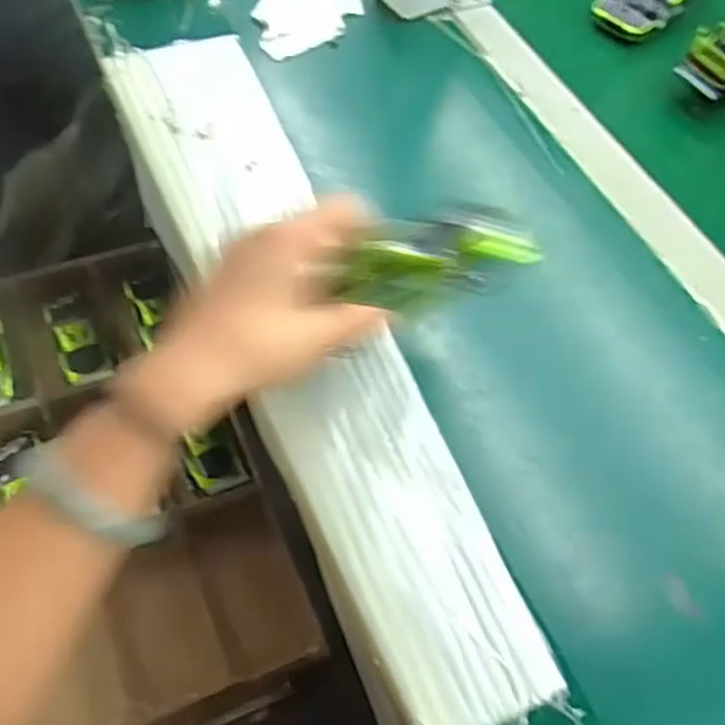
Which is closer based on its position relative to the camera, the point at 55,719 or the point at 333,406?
the point at 333,406

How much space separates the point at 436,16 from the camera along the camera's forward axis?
0.626 metres

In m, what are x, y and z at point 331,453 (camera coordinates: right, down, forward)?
(-0.018, 0.053, 0.375)

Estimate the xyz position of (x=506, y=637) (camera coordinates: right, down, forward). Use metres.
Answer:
(0.073, 0.141, 0.331)

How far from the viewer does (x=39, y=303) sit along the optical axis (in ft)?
2.119

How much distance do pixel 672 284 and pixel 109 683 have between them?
511mm

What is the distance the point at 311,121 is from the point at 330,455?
0.367 m

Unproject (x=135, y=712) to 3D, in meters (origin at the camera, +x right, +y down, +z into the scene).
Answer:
(-0.169, 0.261, 0.453)

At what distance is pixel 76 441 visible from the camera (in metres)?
0.260

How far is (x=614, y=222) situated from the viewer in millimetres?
511

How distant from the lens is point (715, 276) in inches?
19.37

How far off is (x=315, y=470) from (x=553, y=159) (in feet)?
1.084

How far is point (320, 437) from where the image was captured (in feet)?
1.244

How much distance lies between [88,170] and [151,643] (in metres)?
0.610

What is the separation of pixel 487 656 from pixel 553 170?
38.0 centimetres

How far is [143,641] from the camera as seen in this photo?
507 mm

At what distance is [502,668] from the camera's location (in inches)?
12.72

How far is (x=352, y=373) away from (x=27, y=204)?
0.610m

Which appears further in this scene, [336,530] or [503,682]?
[336,530]

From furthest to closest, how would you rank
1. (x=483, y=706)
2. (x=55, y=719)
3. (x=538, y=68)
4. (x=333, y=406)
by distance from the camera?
1. (x=538, y=68)
2. (x=55, y=719)
3. (x=333, y=406)
4. (x=483, y=706)

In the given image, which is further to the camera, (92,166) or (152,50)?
(92,166)

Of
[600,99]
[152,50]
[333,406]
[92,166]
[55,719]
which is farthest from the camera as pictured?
[92,166]

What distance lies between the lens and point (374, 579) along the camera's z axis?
0.338 metres
